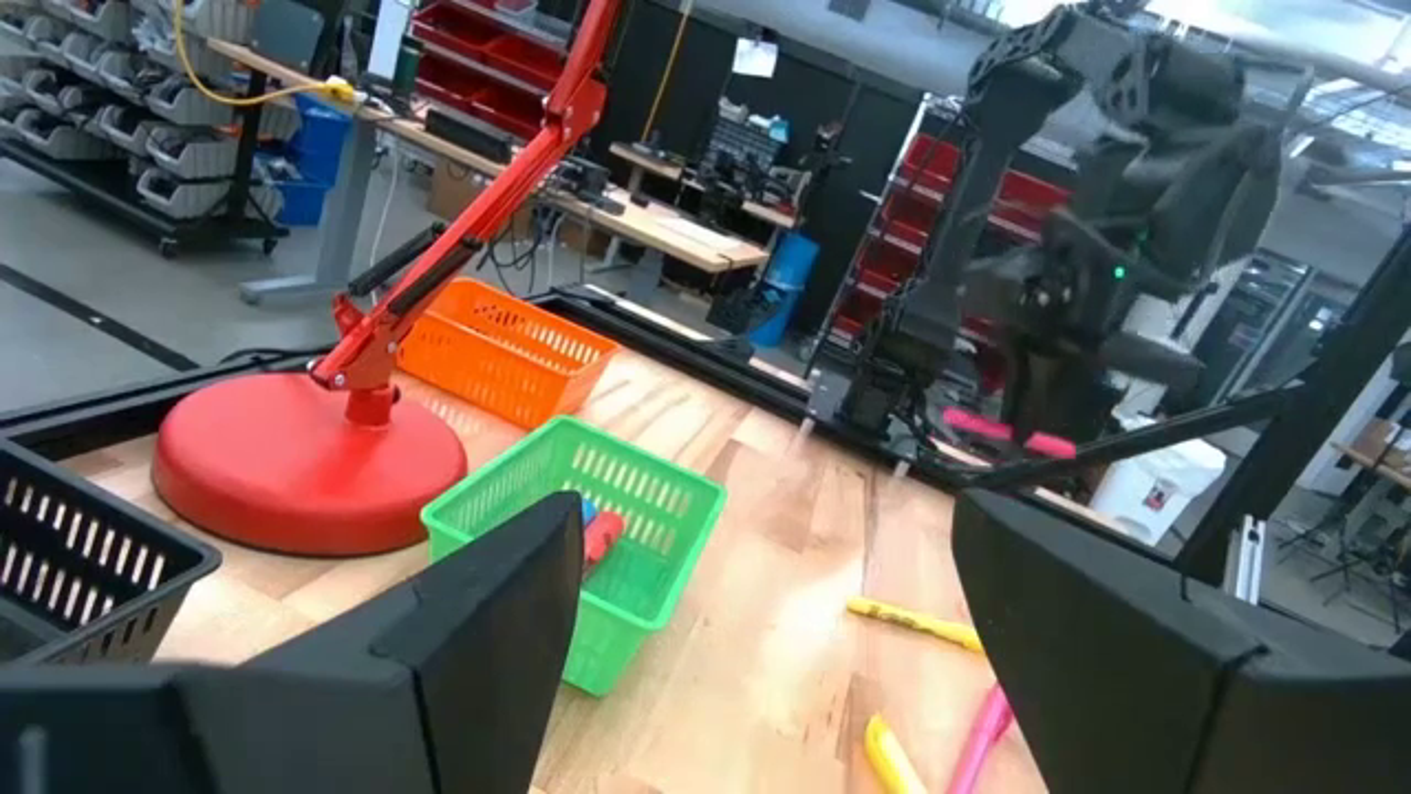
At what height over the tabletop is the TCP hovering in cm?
19.7 centimeters

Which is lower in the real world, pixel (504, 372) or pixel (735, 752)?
Pixel (735, 752)

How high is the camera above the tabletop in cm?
24.7 centimeters

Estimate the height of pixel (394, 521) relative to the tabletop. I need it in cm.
2.0 centimeters

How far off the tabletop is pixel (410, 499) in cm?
2.6 centimeters

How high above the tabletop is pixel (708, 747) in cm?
0.0 centimeters

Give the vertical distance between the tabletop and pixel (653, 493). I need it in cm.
3.7 centimeters

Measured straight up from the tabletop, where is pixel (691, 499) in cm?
4.5 centimeters

